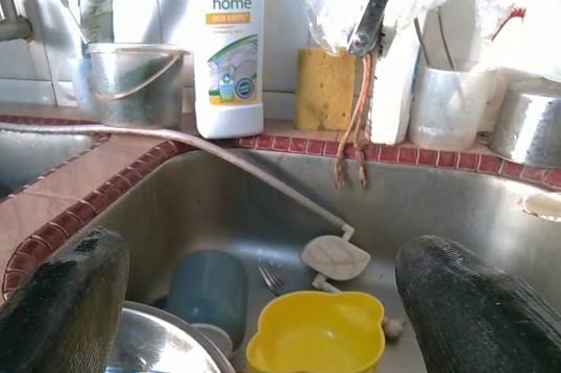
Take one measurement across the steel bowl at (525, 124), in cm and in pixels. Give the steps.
True size ≈ 8.1 cm
Edge pixels: (525, 81), (525, 163)
Size in the image = 163 - 81 = 82 px
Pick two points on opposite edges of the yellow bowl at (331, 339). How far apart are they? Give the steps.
True size ≈ 10.6 cm
Edge pixels: (259, 321), (382, 352)
Size in the image = √((382 - 259)² + (352 - 321)²) = 127 px
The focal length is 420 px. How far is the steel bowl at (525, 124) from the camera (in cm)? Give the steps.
Distance = focal length · true size / size in the image = 420 · 8.1 / 82 = 41.5 cm
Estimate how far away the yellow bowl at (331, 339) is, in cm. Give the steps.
Distance = focal length · true size / size in the image = 420 · 10.6 / 127 = 35.1 cm
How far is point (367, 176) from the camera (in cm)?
46.9
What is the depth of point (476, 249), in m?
0.46
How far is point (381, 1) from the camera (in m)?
0.39
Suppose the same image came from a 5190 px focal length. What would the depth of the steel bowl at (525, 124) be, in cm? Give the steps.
Distance = focal length · true size / size in the image = 5190 · 8.1 / 82 = 512.7 cm
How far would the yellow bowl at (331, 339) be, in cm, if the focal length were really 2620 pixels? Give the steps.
Distance = focal length · true size / size in the image = 2620 · 10.6 / 127 = 218.7 cm
